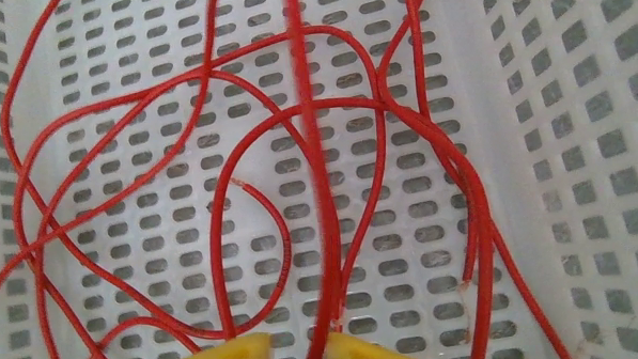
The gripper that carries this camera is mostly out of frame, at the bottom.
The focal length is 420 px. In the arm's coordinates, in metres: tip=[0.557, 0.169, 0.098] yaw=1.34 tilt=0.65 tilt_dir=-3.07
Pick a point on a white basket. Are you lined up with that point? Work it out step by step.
White basket: at (595, 104)
Where the gripper would land if it went straight down: (340, 318)
Offset right in the image: about 0.074 m
Offset up in the image: about 0.061 m
Image right, in the arm's axes = (cos(yaw), sin(yaw)) = (cos(1.34), sin(1.34)) = (0.229, 0.973)
Image up, in the arm's axes = (-sin(yaw), cos(yaw)) = (-0.973, 0.229)
Move = offset right * image right + offset up * image up = 0.074 * (0.229, 0.973) + 0.061 * (-0.973, 0.229) = (-0.042, 0.086) m
New position = tip + move = (0.557, 0.169) + (-0.042, 0.086) = (0.515, 0.255) m
Distance to move = sqrt((-0.042)^2 + 0.086^2) = 0.096 m
Lined up (within 0.02 m)? 0.096 >= 0.02, so no
